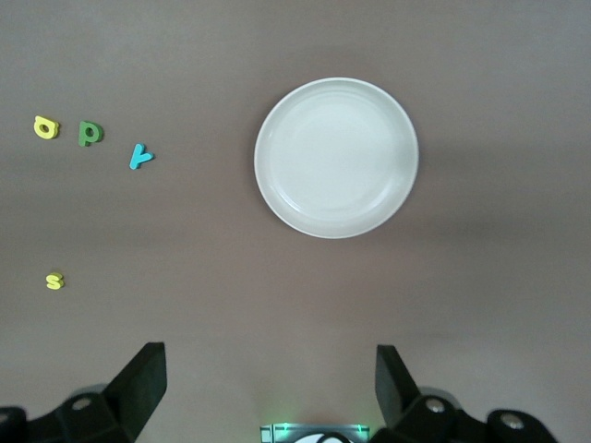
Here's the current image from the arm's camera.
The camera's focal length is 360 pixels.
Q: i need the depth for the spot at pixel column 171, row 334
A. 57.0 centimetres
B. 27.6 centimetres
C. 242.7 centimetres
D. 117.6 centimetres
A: A.
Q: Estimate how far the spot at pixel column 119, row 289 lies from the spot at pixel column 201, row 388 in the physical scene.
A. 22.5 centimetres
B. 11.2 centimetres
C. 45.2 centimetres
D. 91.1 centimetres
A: A.
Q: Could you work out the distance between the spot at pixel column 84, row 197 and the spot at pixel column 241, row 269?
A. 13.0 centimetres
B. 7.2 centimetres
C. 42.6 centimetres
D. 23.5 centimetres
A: D.
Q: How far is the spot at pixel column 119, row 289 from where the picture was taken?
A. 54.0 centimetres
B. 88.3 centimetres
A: A.
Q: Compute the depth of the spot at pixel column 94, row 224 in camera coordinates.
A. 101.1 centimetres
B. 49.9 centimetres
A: B.
